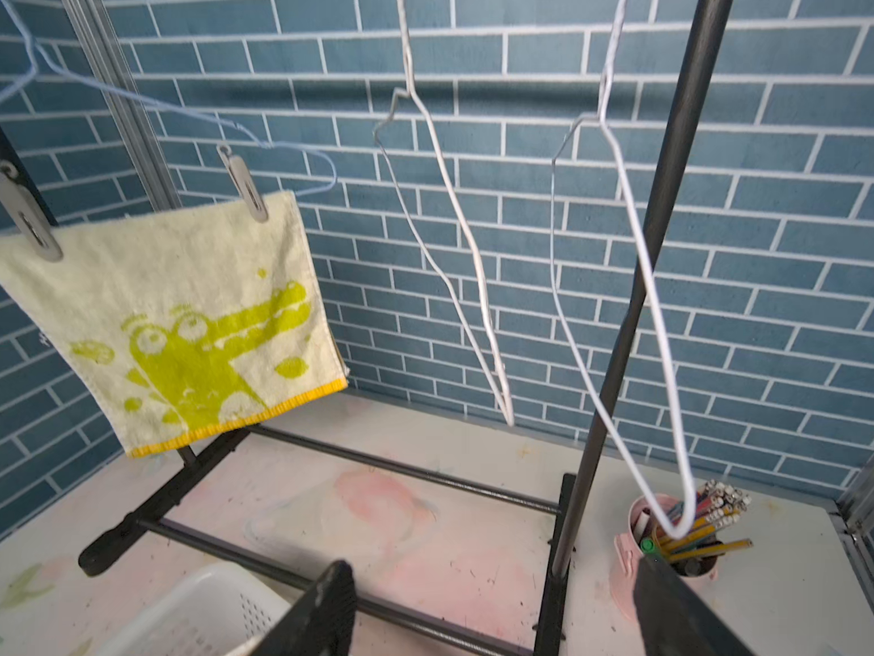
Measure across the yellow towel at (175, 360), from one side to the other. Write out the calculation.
True size ≈ 23.9 cm
Opposite edges: (132, 217), (199, 439)
Apparent size = √((199 − 132)² + (439 − 217)²) = 232 px
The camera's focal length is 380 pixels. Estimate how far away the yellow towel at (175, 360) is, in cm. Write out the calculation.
Depth = focal length × true size ÷ apparent size = 380 × 23.9 ÷ 232 = 39.1 cm
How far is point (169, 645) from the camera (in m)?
0.365
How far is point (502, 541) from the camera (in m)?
0.534
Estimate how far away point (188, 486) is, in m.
0.590
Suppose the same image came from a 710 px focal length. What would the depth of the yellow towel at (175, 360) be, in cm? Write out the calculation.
Depth = focal length × true size ÷ apparent size = 710 × 23.9 ÷ 232 = 73.1 cm
